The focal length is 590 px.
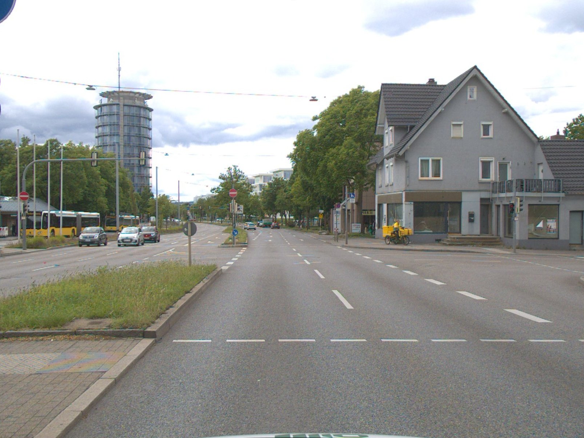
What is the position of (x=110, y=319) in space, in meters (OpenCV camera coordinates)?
(-2.60, 1.38, 8.45)

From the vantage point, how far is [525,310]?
36.1ft

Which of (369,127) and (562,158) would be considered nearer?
(562,158)

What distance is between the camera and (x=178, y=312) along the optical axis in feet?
31.1

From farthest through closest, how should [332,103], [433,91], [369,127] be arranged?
1. [332,103]
2. [369,127]
3. [433,91]

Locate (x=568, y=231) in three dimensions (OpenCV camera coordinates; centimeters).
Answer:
(1787, 74, 3818)

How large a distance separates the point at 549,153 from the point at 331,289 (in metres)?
32.0

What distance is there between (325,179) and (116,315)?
166 ft

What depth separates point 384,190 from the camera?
49.2 metres

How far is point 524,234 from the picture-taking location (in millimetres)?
38095

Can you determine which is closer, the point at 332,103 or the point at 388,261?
the point at 388,261

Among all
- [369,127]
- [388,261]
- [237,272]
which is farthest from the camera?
[369,127]

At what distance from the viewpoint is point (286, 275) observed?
17.5 meters

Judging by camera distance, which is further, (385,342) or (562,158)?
(562,158)

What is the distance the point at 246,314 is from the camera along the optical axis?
33.5ft

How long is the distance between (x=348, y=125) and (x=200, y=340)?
5195 centimetres

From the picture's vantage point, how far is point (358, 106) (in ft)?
193

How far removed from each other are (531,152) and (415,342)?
38.2 meters

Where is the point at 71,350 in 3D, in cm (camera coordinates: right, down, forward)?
(-263, 150, 706)

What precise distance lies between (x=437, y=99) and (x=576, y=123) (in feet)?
47.9

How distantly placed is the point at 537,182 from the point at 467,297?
28091 mm

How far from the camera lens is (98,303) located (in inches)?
367

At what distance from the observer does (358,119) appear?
5832cm
